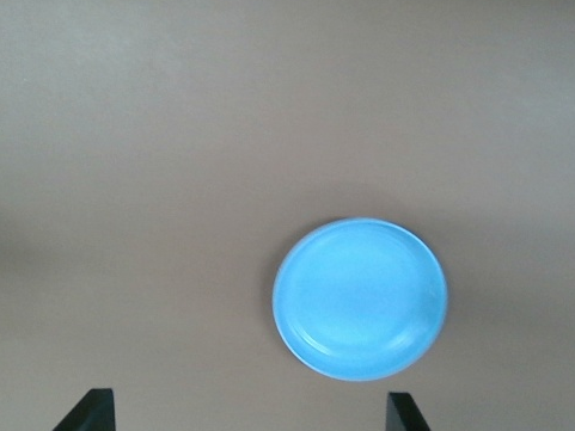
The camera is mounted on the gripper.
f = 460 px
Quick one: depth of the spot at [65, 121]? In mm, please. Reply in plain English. I'd estimate 520 millimetres.
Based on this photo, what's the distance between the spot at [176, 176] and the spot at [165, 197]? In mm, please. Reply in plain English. About 28 millimetres.
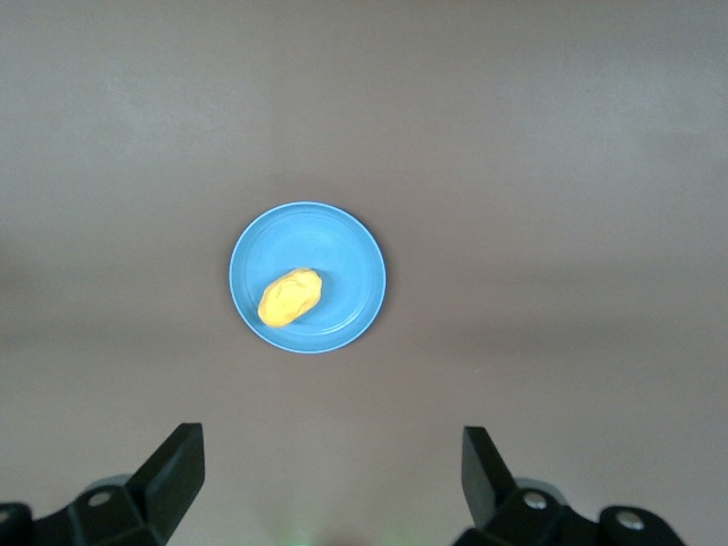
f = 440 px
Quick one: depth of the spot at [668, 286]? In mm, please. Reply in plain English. I'd estimate 585 millimetres.
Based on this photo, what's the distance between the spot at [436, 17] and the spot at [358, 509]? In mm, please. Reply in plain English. About 682 millimetres.
